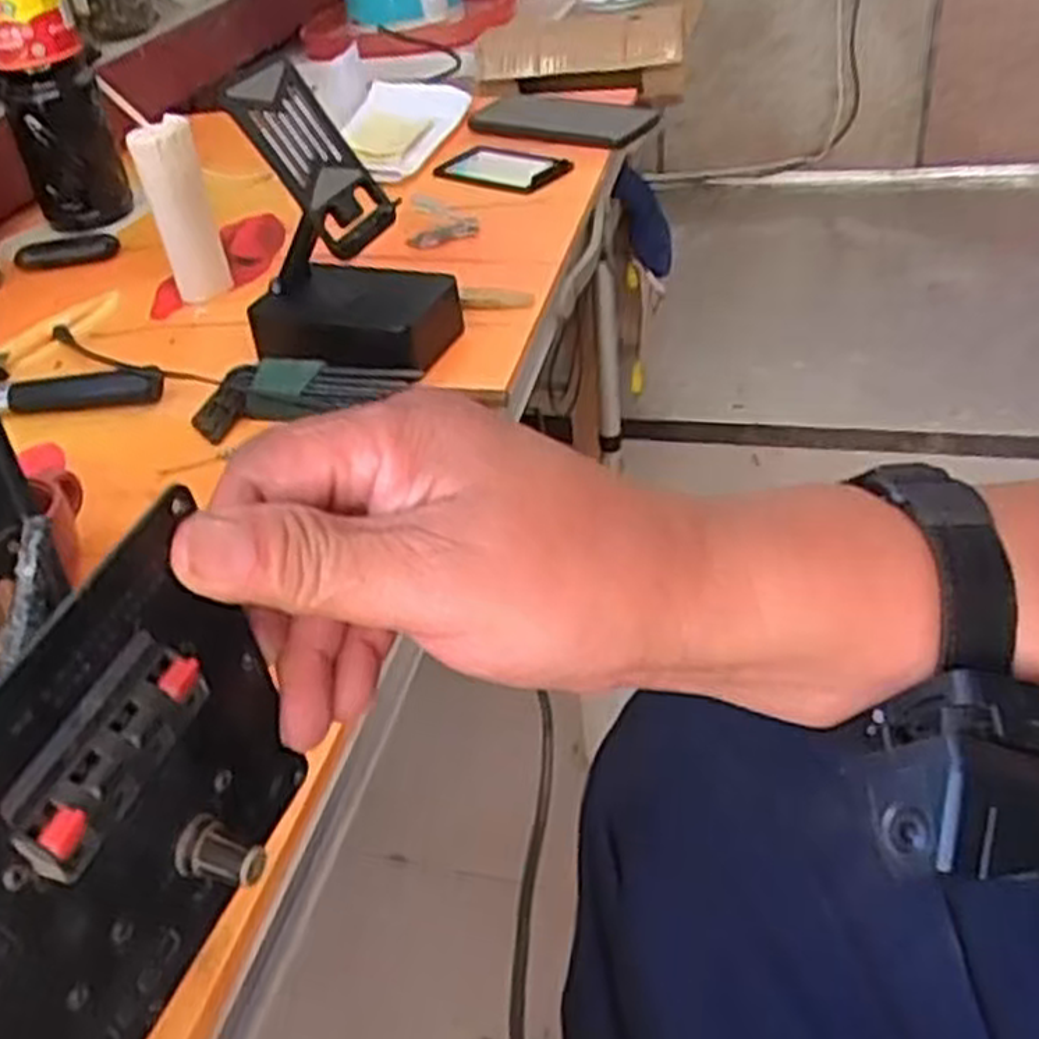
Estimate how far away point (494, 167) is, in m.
0.896
